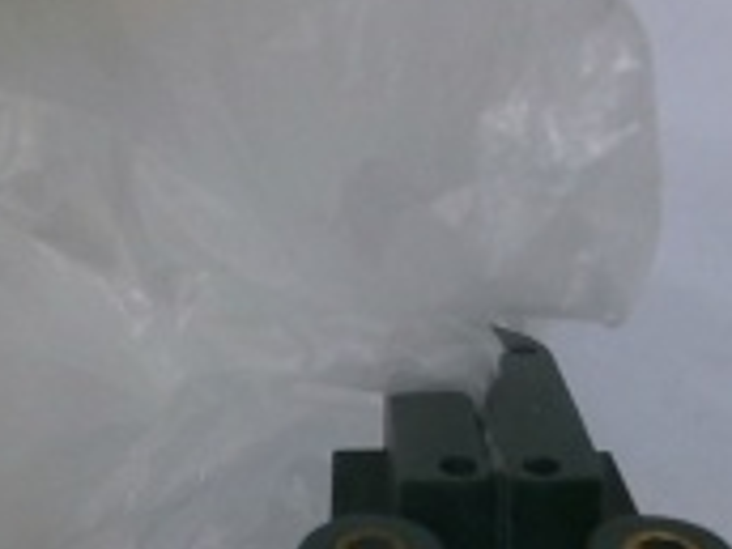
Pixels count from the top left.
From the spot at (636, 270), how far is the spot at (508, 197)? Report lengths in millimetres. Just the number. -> 27
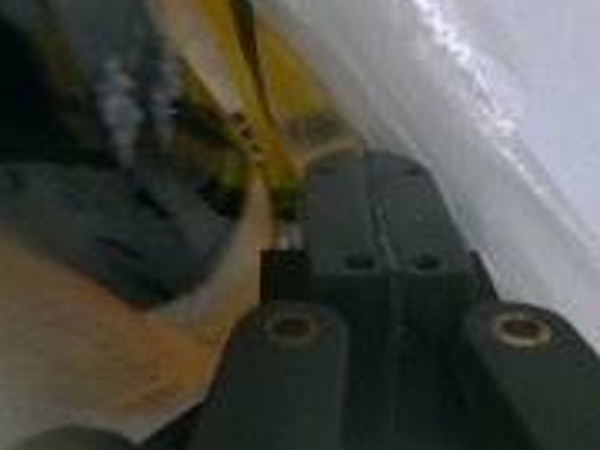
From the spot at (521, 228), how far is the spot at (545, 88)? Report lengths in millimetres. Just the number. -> 36
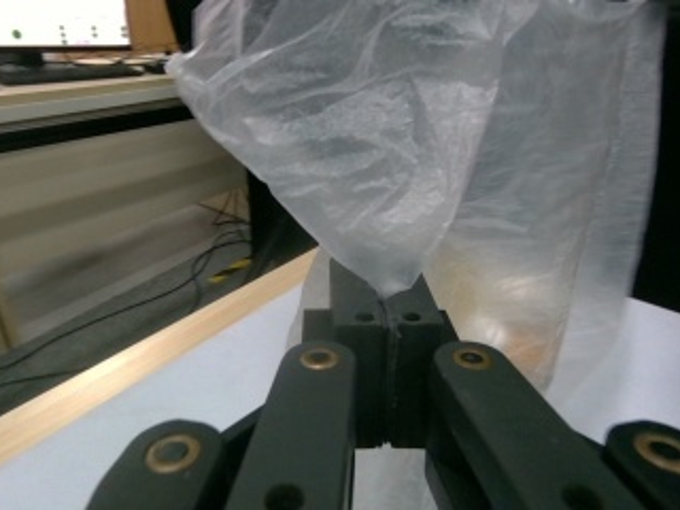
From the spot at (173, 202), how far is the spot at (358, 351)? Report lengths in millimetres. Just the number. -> 1778
